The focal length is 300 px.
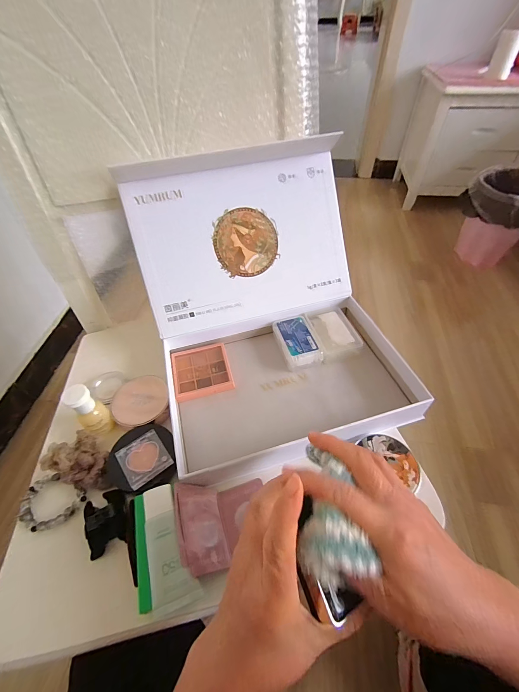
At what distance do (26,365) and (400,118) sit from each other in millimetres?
1817

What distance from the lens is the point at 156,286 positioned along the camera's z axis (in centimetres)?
40.2

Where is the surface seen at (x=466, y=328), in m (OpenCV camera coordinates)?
(0.693, -0.058, 1.010)

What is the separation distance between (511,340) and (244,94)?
41.23 inches

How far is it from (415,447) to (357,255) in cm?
81.3

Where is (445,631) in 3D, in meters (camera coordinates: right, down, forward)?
(0.101, 0.155, 0.164)

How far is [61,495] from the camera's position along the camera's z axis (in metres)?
0.32

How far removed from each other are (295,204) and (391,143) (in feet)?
4.76

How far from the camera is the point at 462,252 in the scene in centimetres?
115.8

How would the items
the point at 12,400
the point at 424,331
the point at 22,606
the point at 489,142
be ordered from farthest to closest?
1. the point at 489,142
2. the point at 424,331
3. the point at 12,400
4. the point at 22,606

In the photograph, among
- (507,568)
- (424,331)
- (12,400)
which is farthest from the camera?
(424,331)

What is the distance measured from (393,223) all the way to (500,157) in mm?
429

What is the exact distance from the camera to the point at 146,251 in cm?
39.2

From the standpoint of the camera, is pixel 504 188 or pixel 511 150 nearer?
pixel 504 188

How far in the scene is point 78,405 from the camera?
321 millimetres

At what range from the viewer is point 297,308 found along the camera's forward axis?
44.8 cm

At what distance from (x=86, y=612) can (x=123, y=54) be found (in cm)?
55.2

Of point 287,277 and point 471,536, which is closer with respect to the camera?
point 287,277

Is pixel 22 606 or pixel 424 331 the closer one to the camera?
pixel 22 606

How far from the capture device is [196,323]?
1.380 feet

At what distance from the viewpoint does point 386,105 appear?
53.94 inches

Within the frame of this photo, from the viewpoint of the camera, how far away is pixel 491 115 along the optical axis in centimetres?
108.0

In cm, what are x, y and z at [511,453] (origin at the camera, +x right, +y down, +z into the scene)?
(61.7, 26.3, 73.9)
